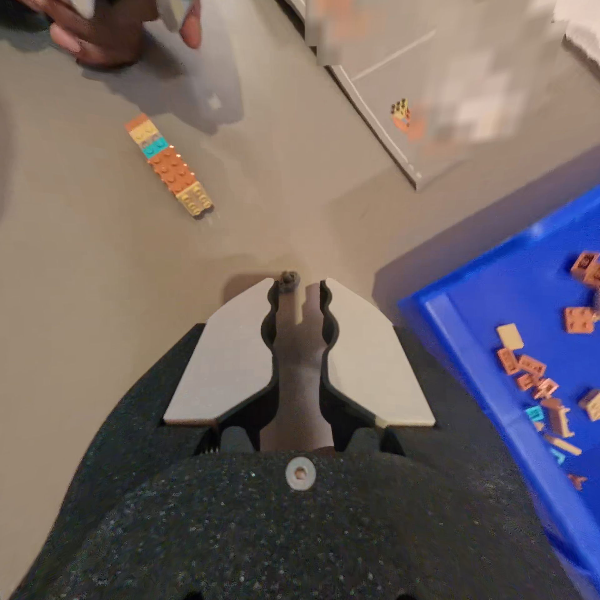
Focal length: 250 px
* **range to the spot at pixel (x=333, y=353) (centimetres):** 8.2
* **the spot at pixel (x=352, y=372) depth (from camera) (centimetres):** 7.6
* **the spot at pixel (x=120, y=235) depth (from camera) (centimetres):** 17.4
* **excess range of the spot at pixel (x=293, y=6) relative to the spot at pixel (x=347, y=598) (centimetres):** 14.7
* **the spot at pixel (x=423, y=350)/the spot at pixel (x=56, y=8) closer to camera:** spot at pixel (x=423, y=350)
